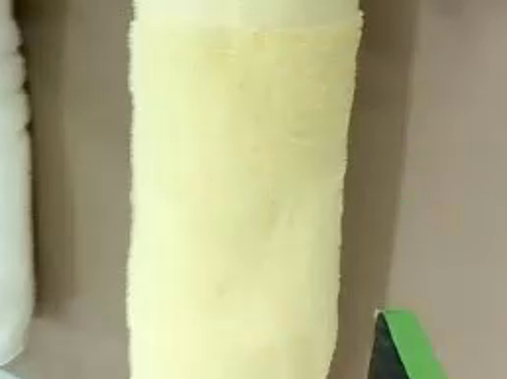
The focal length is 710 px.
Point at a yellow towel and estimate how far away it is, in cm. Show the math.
Pixel: (240, 181)
Edge pixels: (130, 195), (342, 199)
Size in the image = √((342 - 130)² + (199 - 195)²) = 212 px
Actual size ≈ 7.4 cm
Distance from the camera = focal length · actual size / size in the image = 710 · 7.4 / 212 = 24.8 cm
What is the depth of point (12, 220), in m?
0.346
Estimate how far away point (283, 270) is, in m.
0.235
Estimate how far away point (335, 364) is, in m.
0.293
